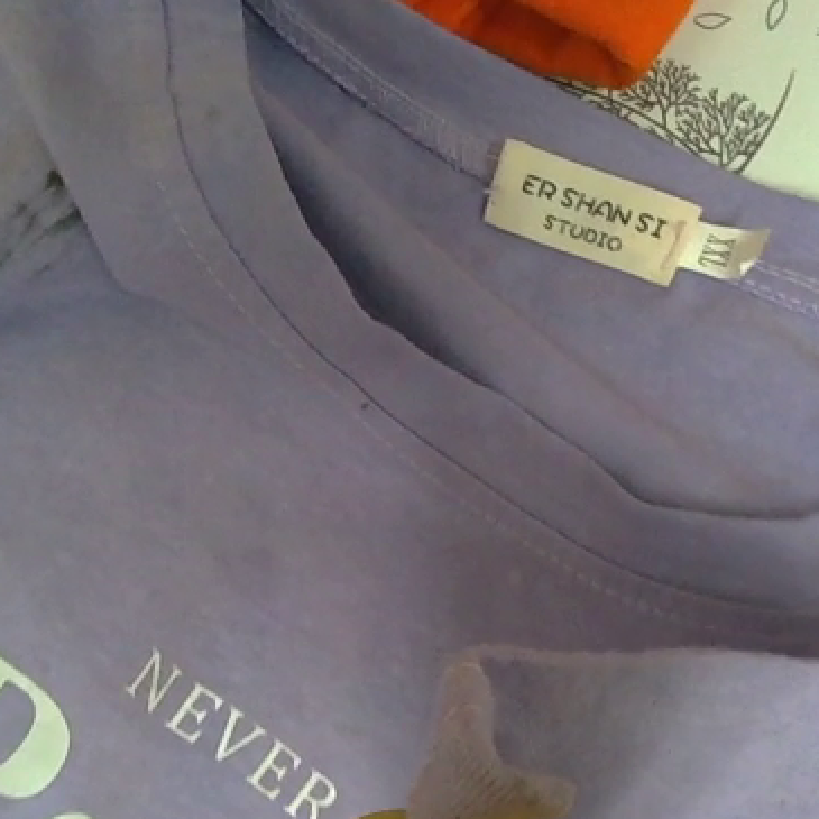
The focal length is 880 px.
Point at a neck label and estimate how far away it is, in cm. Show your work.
Pixel: (597, 212)
Opposite edges: (493, 179), (748, 270)
Size in the image = sqrt((748 - 493)^2 + (270 - 179)^2) = 271 px
True size ≈ 5.4 cm
Depth = focal length * true size / size in the image = 880 * 5.4 / 271 = 17.5 cm
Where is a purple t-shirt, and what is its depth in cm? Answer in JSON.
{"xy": [137, 476], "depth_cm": 19.0}
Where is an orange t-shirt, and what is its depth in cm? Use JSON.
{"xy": [553, 16], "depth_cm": 16.0}
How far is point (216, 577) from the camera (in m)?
0.186
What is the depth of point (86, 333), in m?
0.193
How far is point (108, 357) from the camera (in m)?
0.192
